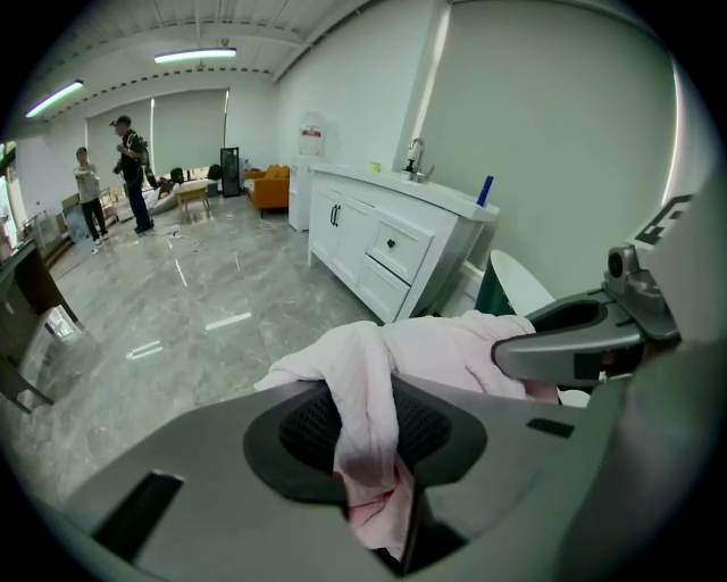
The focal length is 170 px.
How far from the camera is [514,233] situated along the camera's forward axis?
765 millimetres

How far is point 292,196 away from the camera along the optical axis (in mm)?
1788

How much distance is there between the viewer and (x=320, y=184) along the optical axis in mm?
946

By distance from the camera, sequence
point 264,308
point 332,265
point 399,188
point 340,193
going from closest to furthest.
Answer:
point 399,188, point 340,193, point 264,308, point 332,265

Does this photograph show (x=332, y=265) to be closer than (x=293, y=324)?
No

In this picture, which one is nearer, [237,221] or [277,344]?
[277,344]

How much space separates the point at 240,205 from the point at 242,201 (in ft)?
0.943

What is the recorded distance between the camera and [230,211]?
2196 millimetres

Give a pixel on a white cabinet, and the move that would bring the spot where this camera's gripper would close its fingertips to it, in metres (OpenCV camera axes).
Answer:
(386,246), offset (0.093, -0.239, 0.599)

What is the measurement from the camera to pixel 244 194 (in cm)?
318.3

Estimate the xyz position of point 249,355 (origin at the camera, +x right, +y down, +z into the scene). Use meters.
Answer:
(-0.550, 0.317, 0.718)

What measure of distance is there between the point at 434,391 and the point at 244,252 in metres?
1.765

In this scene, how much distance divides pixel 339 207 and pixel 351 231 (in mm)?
166

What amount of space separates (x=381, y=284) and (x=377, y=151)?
108.3 cm

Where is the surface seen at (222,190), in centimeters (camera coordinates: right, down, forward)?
(-320.0, -226.9, 293.7)

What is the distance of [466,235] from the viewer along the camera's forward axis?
0.679 m

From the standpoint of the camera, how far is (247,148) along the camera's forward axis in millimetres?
2751

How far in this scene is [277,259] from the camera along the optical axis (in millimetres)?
1390
